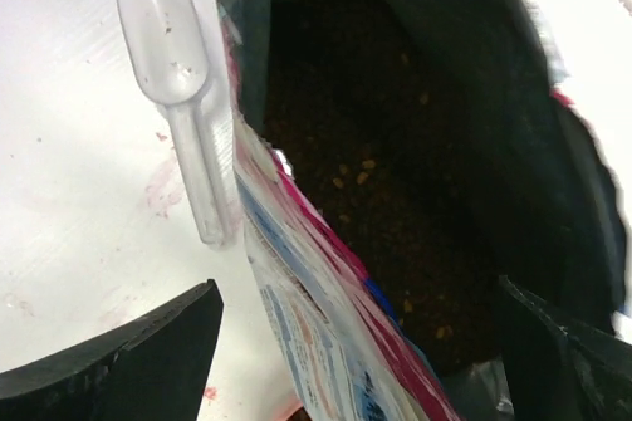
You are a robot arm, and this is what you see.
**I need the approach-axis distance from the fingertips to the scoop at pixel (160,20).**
About 32.7 cm.

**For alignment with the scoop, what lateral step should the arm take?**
17.8 cm to the left.

